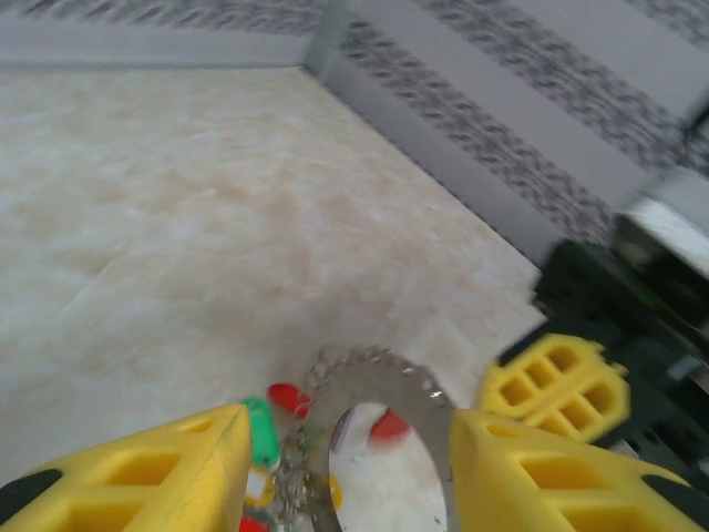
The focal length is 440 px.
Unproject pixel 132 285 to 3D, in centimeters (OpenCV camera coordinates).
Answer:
(-16.1, 1.2, 32.6)

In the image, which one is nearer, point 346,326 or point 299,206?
point 346,326

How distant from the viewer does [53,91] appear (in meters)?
0.433

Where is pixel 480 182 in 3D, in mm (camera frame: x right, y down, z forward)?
(219, -144, 716)

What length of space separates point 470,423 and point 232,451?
0.045 meters

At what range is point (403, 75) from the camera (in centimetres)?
73.1

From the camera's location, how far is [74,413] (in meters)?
0.253

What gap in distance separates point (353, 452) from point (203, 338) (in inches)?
5.43

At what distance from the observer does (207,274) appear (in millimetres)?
364

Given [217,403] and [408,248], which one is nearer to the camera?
[217,403]

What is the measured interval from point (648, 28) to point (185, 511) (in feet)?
2.277

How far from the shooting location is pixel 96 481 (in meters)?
0.063

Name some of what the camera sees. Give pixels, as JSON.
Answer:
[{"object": "keyring", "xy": [371, 377]}]

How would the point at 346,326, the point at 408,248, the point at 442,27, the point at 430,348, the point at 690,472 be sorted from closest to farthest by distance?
the point at 690,472 → the point at 346,326 → the point at 430,348 → the point at 408,248 → the point at 442,27

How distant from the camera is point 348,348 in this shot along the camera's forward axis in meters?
0.376

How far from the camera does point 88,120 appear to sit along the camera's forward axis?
426mm

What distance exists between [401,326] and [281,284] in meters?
0.123

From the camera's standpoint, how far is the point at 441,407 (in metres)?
0.185
